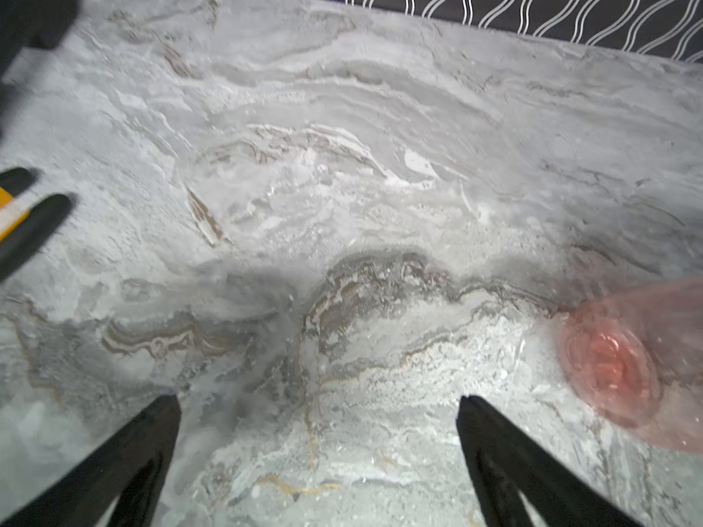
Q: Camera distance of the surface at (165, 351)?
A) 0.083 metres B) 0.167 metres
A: B
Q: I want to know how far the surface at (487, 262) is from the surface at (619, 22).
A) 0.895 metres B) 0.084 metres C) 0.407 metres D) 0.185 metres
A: C
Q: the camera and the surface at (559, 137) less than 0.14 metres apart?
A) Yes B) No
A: B
